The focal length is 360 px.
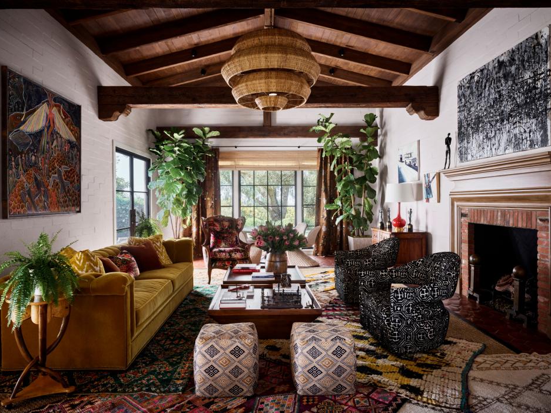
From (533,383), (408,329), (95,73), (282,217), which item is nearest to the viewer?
(533,383)

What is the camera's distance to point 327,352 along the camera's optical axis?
218cm

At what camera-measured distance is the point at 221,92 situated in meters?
4.89

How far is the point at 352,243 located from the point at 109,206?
4.31 metres

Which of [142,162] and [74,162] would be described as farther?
[142,162]

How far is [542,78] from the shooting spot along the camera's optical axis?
311cm

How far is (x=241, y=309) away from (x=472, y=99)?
135 inches

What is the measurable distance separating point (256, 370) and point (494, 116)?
3.39 m

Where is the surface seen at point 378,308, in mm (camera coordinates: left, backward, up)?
(-817, -2873, -807)

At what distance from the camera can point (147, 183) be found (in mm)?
6946

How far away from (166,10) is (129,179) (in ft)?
9.27

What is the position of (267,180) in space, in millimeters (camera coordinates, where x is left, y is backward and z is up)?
(180, -8290, 585)

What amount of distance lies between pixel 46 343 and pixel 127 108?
11.1 feet

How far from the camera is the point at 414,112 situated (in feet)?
16.6

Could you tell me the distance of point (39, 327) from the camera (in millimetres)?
2281

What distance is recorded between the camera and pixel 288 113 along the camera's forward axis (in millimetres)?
7573

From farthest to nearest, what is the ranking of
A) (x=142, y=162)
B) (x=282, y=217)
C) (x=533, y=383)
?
1. (x=282, y=217)
2. (x=142, y=162)
3. (x=533, y=383)

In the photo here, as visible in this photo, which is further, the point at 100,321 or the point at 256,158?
the point at 256,158

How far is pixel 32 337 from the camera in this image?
250 cm

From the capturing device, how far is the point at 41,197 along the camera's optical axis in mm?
3488

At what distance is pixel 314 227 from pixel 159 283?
4.77 m

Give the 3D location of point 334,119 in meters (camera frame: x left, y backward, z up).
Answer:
(-1.23, -7.60, 1.82)

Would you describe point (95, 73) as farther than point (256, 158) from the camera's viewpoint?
No
